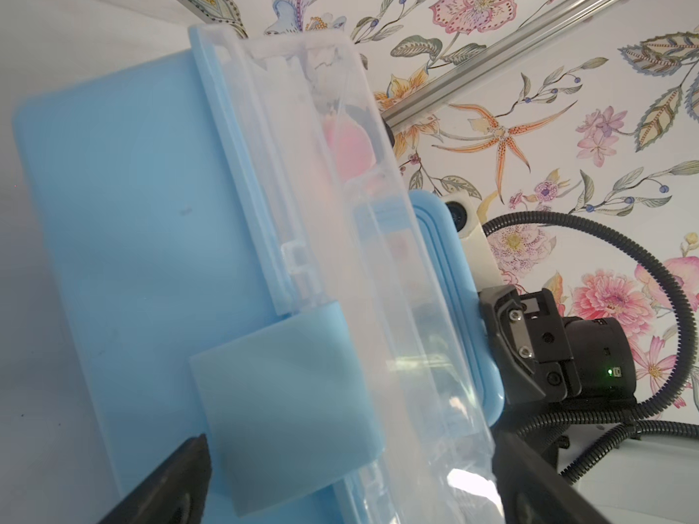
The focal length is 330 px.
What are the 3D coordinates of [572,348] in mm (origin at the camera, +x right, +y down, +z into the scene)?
(158, 57, 232)

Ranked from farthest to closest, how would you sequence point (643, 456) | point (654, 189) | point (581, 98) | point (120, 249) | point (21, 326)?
point (581, 98)
point (654, 189)
point (643, 456)
point (21, 326)
point (120, 249)

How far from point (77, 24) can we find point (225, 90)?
8.84 inches

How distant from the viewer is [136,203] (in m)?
0.098

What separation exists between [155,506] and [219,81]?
10.6 centimetres

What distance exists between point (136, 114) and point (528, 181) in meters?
0.681

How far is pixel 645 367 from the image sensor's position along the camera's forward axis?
21.80 inches

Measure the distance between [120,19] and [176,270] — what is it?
0.944ft

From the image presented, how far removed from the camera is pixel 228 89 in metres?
0.107

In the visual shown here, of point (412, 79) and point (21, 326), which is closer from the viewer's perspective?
point (21, 326)

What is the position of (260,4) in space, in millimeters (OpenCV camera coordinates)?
(-111, -301, 421)

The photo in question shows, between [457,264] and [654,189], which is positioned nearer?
[457,264]

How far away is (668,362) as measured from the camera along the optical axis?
542 mm

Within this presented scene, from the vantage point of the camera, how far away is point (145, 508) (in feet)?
0.222

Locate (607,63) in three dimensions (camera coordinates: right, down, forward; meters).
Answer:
(0.459, -0.329, 0.586)

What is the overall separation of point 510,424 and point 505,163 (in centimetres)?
54.5

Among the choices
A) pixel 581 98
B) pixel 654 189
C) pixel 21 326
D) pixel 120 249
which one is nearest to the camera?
pixel 120 249

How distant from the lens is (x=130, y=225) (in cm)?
9.4

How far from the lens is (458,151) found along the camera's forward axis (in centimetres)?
69.4

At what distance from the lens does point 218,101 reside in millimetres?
103

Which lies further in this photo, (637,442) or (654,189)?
(654,189)

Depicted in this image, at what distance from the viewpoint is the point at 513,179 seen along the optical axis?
64.9cm

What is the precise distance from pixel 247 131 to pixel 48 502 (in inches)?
6.79
